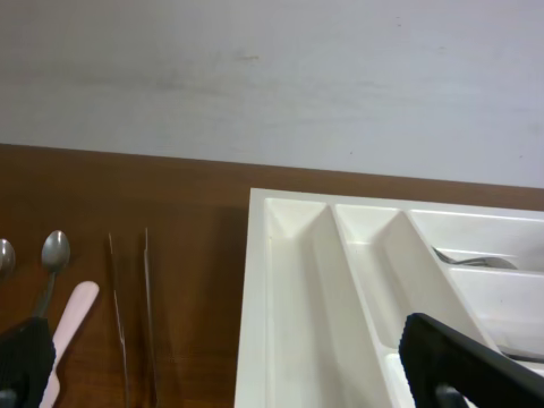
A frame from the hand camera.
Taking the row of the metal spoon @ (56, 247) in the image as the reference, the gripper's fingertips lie below it.
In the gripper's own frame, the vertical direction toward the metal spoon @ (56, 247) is down.
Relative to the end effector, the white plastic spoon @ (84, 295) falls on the left.
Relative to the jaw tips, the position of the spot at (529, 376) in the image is lower.
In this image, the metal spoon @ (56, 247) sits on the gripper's left.
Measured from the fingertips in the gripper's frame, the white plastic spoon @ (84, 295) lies 13.3 cm to the left, 14.8 cm down and 19.2 cm forward.
